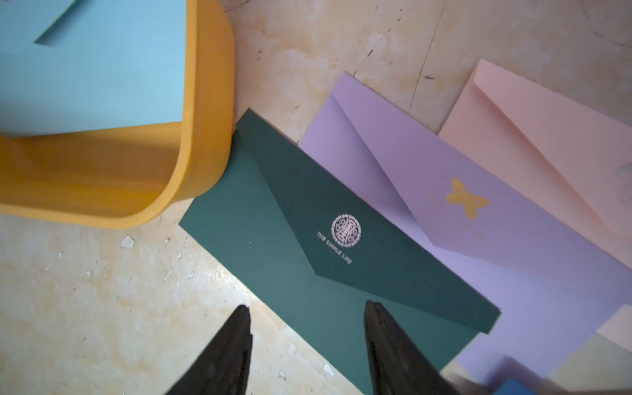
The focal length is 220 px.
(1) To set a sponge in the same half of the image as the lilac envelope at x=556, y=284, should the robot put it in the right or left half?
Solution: Right.
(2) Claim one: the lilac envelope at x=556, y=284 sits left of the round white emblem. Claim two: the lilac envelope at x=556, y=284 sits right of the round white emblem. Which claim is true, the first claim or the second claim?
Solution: The second claim.
